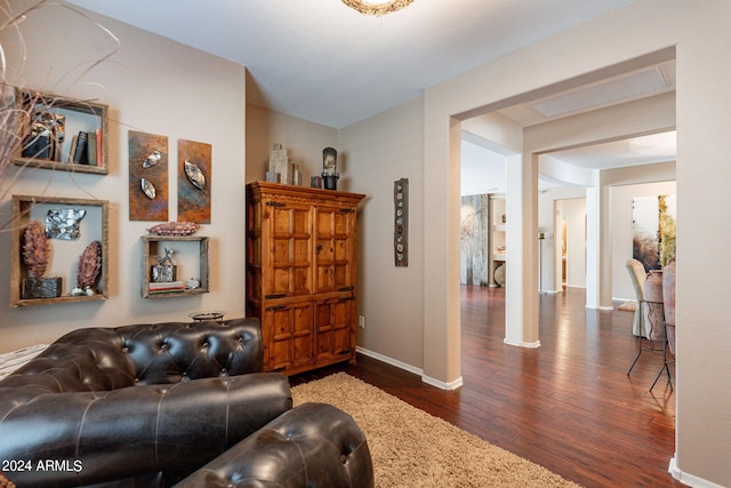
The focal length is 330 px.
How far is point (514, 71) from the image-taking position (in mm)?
2596

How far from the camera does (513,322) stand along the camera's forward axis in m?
4.35

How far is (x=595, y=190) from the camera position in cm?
683

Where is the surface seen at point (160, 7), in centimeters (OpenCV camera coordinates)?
(-133, -154, 217)

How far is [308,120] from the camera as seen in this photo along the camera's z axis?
13.5ft

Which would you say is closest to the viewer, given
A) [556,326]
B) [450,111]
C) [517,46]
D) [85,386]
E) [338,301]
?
[85,386]

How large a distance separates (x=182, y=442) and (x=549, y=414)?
2637 mm

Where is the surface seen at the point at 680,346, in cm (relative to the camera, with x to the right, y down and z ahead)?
(177, 58, 188)

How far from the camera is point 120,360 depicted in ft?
5.49

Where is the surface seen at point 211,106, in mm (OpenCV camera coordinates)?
(-1264, -1128, 2748)

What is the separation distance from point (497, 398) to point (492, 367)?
0.74 m

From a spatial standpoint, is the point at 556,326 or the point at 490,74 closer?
the point at 490,74

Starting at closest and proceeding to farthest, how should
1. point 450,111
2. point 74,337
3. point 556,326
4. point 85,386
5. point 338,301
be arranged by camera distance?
point 85,386 → point 74,337 → point 450,111 → point 338,301 → point 556,326

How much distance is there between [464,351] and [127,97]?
4.13 m

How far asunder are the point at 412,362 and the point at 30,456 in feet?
10.0

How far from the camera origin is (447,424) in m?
2.44

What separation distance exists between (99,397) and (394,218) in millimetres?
3005

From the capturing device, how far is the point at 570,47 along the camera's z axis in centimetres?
231

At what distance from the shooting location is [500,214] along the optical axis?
10.2m

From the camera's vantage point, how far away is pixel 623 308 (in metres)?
6.52

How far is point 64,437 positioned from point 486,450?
84.5 inches

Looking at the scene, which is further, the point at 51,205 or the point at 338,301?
the point at 338,301

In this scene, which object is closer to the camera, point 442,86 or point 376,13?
point 376,13
